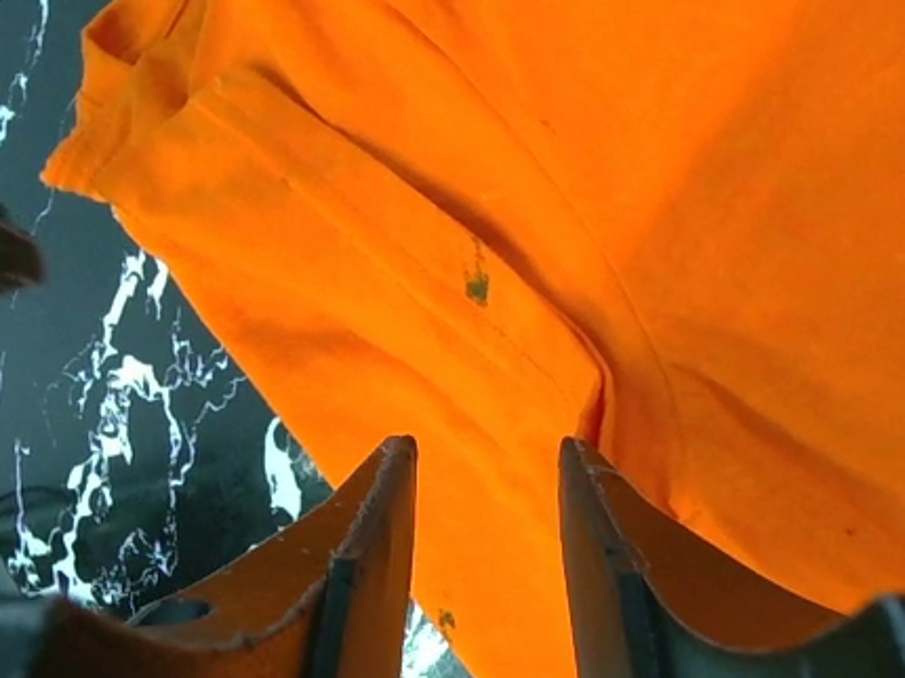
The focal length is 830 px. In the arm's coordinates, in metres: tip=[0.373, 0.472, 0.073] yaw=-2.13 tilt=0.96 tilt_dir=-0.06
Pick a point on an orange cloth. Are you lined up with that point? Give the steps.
Orange cloth: pixel (722, 158)
Where the gripper would land if it went straight down: (580, 428)
Offset right in the picture ~ 0.027 m
Offset up in the picture ~ 0.056 m
Picture right, in the arm's axes = (cos(yaw), sin(yaw)) = (cos(-2.13), sin(-2.13)) = (-0.531, -0.848)
Picture up, in the arm's axes = (-sin(yaw), cos(yaw)) = (0.848, -0.531)
Move = offset right * picture right + offset up * picture up = 0.027 * (-0.531, -0.848) + 0.056 * (0.848, -0.531) = (0.033, -0.053) m
Target = tip + move = (0.373, 0.472) + (0.033, -0.053) = (0.406, 0.419) m
Distance to move = sqrt(0.033**2 + (-0.053)**2) = 0.062 m
Lined up (within 0.02 m)? 0.062 >= 0.02, so no
